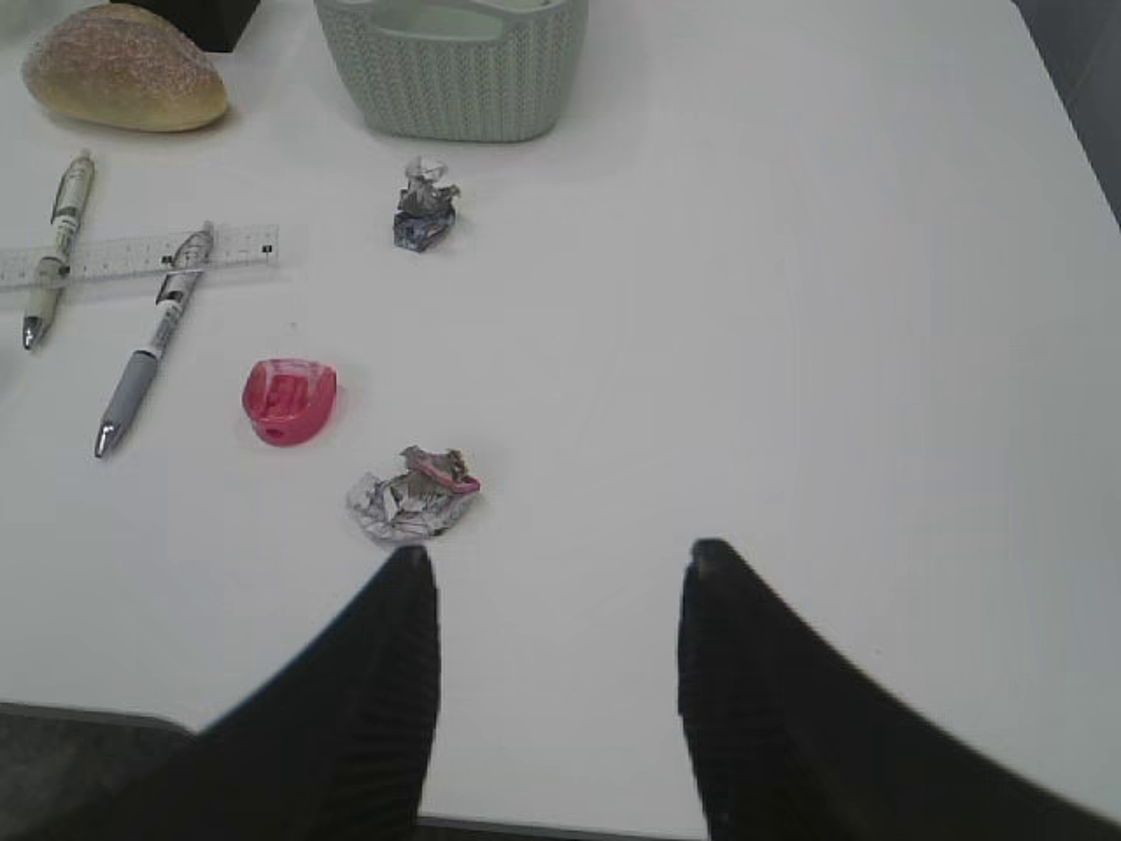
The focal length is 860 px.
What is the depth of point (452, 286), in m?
0.455
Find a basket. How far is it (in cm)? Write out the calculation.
Pixel: (480, 70)
Opposite edges: (338, 70), (573, 70)
Apparent span = 573 − 338 = 235 px
True span ≈ 13.3 cm
Depth = focal length × true span ÷ apparent span = 860 × 13.3 ÷ 235 = 48.7 cm
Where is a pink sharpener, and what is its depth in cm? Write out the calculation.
Pixel: (289, 393)
Opposite edges: (242, 402), (331, 402)
Apparent span = 331 − 242 = 89 px
True span ≈ 3.8 cm
Depth = focal length × true span ÷ apparent span = 860 × 3.8 ÷ 89 = 36.7 cm
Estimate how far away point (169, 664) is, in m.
0.334
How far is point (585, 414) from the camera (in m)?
0.406
